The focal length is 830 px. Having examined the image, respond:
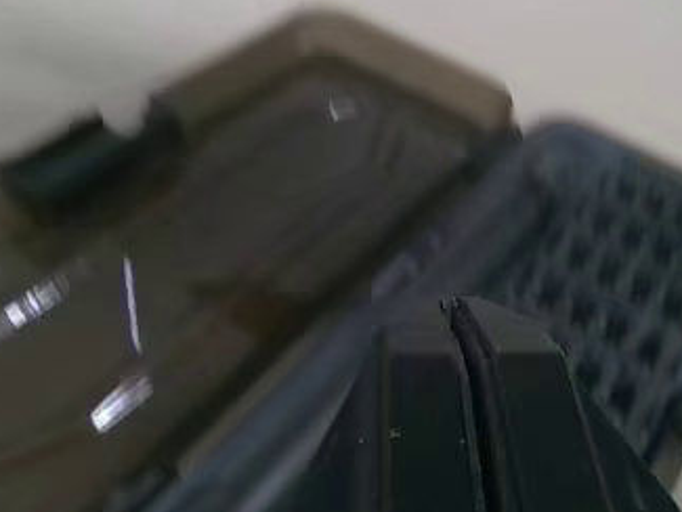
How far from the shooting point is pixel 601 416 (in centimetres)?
6.9

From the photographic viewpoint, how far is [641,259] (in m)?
0.195

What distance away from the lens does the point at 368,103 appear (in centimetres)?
24.0

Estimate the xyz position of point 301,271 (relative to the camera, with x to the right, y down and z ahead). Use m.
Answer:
(-0.009, 0.004, 0.195)

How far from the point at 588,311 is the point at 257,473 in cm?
8.1

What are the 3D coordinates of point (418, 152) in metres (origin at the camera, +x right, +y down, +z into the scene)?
(0.021, -0.028, 0.230)

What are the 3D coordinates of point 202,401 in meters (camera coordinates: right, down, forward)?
(-0.028, 0.029, 0.169)

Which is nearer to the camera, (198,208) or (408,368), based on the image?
(408,368)

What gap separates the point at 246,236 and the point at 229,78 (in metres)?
0.060

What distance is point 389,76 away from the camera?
0.251 m

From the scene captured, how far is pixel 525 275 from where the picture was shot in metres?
0.188

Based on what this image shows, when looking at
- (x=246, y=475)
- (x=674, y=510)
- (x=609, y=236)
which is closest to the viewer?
(x=674, y=510)

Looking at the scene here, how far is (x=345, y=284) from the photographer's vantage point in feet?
0.638

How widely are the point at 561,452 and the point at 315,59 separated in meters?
0.202

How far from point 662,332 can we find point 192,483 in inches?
4.07

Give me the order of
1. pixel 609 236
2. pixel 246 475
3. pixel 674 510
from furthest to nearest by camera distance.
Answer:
pixel 609 236 > pixel 246 475 > pixel 674 510

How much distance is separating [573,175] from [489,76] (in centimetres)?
5.9

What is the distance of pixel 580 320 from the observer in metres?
0.179

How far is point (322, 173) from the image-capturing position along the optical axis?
0.714ft

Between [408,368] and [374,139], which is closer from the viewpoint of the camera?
[408,368]

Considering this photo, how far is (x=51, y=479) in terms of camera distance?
5.99 inches

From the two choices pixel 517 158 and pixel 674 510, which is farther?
pixel 517 158
